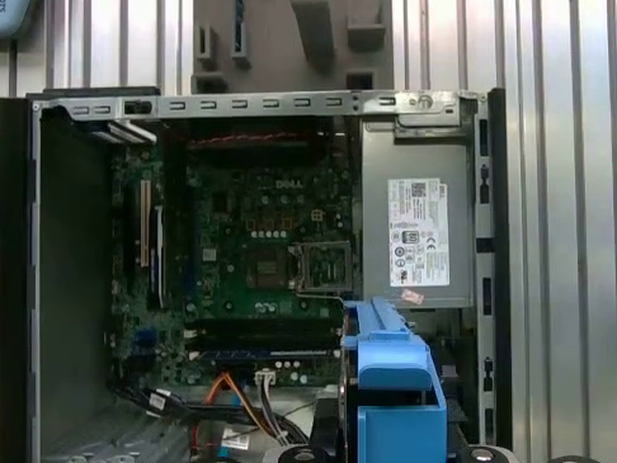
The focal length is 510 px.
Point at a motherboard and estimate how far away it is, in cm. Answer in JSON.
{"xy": [234, 261], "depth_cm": 50.6}
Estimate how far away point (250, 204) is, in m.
0.508
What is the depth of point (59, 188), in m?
0.407
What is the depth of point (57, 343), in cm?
38.8
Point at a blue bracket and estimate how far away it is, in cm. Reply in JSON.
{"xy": [400, 438], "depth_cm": 11.9}
